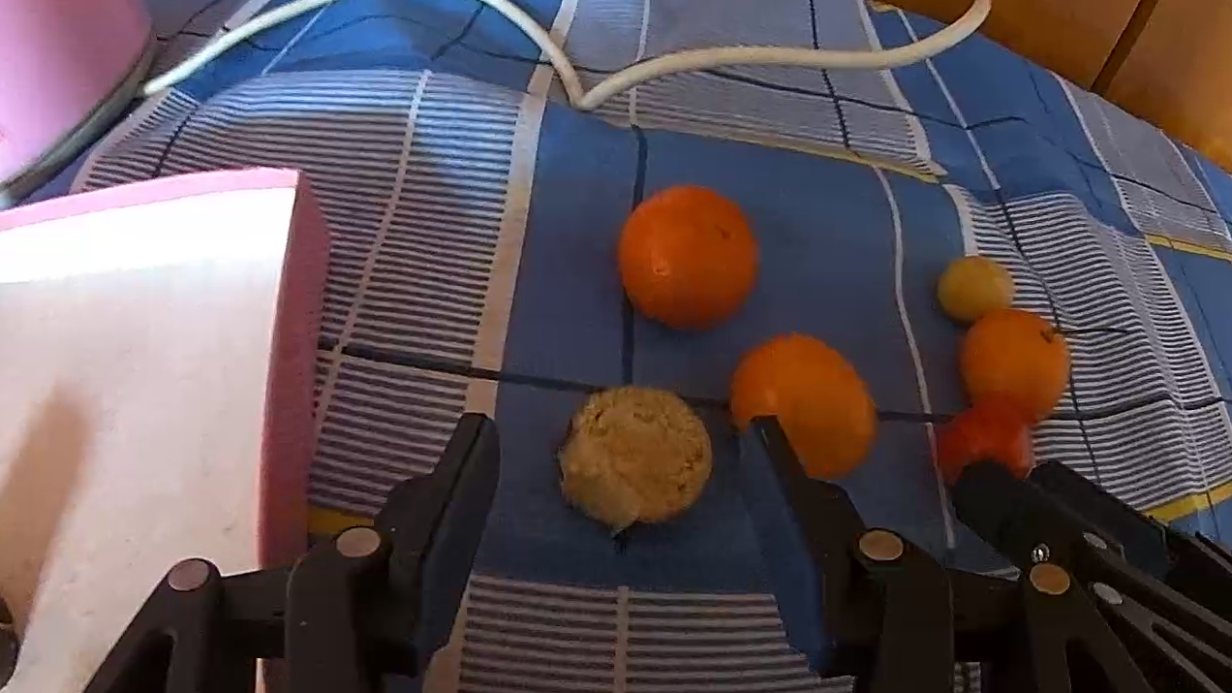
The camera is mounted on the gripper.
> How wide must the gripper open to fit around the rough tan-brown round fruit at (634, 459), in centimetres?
3.3
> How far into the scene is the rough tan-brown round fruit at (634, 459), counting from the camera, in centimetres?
12.0
